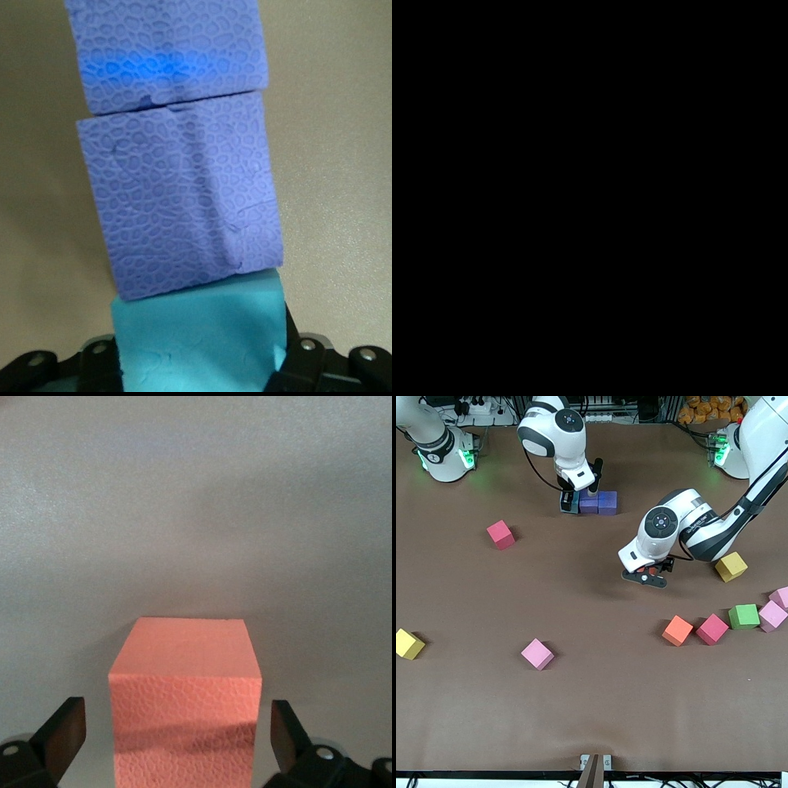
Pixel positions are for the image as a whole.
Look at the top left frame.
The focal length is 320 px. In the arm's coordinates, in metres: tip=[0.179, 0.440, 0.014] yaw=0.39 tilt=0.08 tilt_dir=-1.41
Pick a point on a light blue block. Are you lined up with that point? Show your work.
Light blue block: at (199, 334)
Going straight down, the gripper lands at: (212, 312)
Error right in the image: about -0.001 m
Error up in the image: about 0.019 m (measured in the arm's xy plane; from this camera angle, the point appears below the landing spot)
Image right, in the arm's axes = (cos(yaw), sin(yaw)) = (cos(0.39), sin(0.39)) = (0.925, 0.380)
Image up, in the arm's axes = (-sin(yaw), cos(yaw)) = (-0.380, 0.925)
Move = error right * image right + error up * image up = -0.001 * (0.925, 0.380) + 0.019 * (-0.380, 0.925) = (-0.008, 0.017) m
Goal = tip + move = (0.179, 0.440) + (-0.008, 0.017) = (0.171, 0.457) m
Length of the move = sqrt((-0.008)^2 + 0.017^2) = 0.019 m
Lined up (within 0.02 m)? 0.019 < 0.02, so yes
